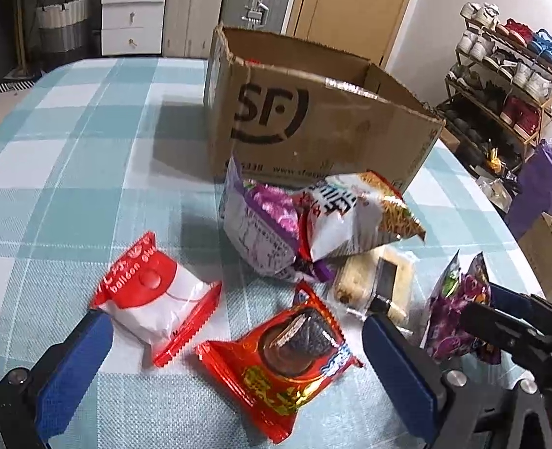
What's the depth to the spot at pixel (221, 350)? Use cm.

16.5 cm

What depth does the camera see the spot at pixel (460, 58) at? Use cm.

164.7 cm

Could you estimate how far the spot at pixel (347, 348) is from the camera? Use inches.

6.8 in

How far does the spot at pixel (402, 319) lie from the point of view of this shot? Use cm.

21.8 cm

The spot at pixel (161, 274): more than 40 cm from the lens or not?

no

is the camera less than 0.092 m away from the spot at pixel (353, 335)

no

